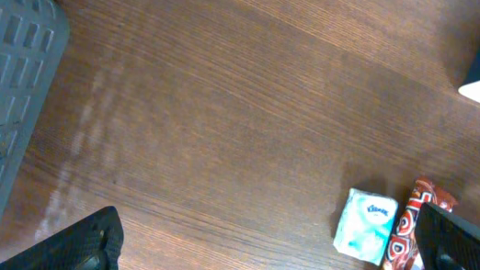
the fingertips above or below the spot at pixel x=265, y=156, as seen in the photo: below
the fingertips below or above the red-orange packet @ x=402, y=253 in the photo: above
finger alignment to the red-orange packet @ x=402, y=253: right: 0.15 meters, down: 0.22 meters
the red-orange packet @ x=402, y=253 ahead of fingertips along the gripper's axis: 0.16 meters
